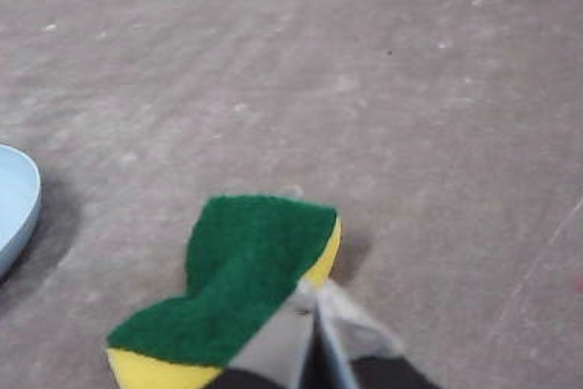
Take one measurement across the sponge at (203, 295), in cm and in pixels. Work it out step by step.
Real size ≈ 11.1 cm
Endpoints: (114, 375), (309, 202)
Size in pixels = √((309 − 114)² + (375 − 202)²) = 261 px
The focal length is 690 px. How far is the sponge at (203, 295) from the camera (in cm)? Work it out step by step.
Distance from the camera = focal length × real size / size in pixels = 690 × 11.1 / 261 = 29.3 cm
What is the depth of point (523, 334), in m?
0.281
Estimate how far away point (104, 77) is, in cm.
57.6
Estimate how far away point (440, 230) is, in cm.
34.2
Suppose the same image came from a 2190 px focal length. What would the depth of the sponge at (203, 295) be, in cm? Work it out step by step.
Distance from the camera = focal length × real size / size in pixels = 2190 × 11.1 / 261 = 93.1 cm
